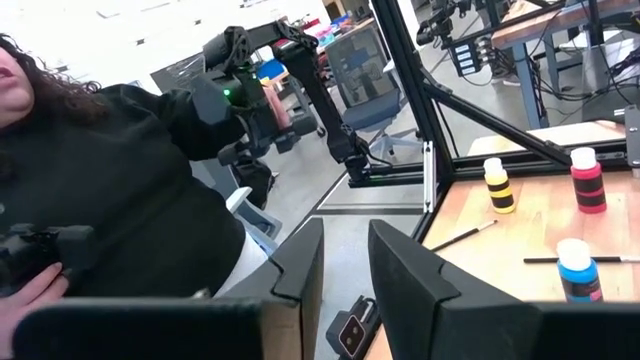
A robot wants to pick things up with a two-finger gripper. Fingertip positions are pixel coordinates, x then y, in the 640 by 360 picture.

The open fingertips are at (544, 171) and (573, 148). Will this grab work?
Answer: No

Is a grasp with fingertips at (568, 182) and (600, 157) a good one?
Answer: Yes

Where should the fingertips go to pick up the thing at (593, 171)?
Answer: [[559, 175], [614, 164]]

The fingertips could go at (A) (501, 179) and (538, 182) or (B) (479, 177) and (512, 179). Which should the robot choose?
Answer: B

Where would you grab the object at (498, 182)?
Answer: [[478, 184], [513, 170]]

